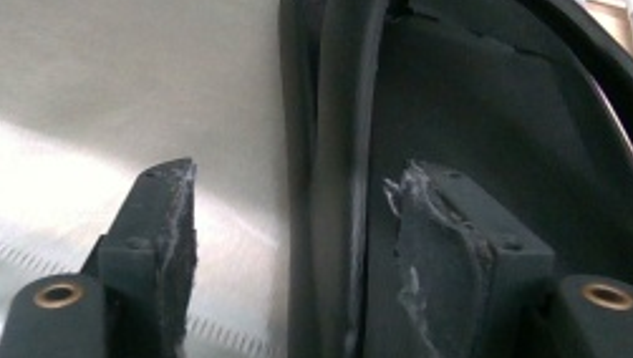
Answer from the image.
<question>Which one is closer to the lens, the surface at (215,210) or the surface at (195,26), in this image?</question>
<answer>Comparing the surface at (215,210) with the surface at (195,26), the nearer to the camera is the surface at (215,210).</answer>
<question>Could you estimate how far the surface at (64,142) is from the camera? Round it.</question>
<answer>From the lens, the surface at (64,142) is about 17 cm away.</answer>
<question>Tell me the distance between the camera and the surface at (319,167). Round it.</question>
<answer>The distance between the lens and the surface at (319,167) is 13 cm.</answer>
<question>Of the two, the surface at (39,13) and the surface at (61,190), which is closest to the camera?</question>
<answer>In the comparison between the surface at (39,13) and the surface at (61,190), the closer to the camera is the surface at (61,190).</answer>
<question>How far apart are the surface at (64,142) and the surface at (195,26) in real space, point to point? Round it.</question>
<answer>The real-world distance between the surface at (64,142) and the surface at (195,26) is approximately 8 cm.</answer>
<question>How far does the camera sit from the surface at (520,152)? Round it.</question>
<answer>The surface at (520,152) has a depth from the camera of 19 cm.</answer>
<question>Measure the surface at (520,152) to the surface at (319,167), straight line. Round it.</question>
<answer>The distance separating the surface at (520,152) and the surface at (319,167) is roughly 9 cm.</answer>
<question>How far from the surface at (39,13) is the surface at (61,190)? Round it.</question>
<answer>A straight line from the surface at (61,190) to the surface at (39,13) would be 9 cm long.</answer>
